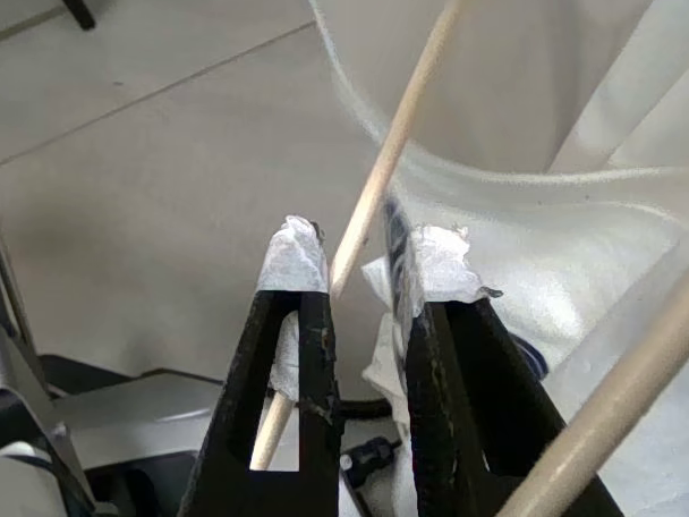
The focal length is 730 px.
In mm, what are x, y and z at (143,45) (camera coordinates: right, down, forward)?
(-329, -346, 1190)

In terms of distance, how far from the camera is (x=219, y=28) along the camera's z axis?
119.4 cm

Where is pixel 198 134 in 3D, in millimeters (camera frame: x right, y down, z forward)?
(-219, -185, 1095)

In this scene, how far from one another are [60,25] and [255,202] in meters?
0.517

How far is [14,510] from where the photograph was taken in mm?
339

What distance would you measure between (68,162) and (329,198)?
15.89 inches

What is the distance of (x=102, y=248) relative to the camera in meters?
1.012

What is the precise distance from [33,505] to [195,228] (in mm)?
677

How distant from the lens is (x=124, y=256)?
3.291 feet

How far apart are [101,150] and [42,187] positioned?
0.103 m

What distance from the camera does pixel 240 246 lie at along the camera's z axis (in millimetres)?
996

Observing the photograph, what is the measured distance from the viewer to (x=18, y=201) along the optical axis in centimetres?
106.2

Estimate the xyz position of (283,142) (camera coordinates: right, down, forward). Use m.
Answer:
(-0.090, -0.168, 1.074)

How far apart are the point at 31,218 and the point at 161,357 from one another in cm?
30.8

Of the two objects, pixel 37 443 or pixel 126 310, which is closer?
pixel 37 443

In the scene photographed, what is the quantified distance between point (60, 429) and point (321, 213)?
2.059 feet

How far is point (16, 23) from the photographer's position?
48.83 inches

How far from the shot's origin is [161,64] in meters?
1.168

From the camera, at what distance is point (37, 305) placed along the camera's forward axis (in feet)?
3.231
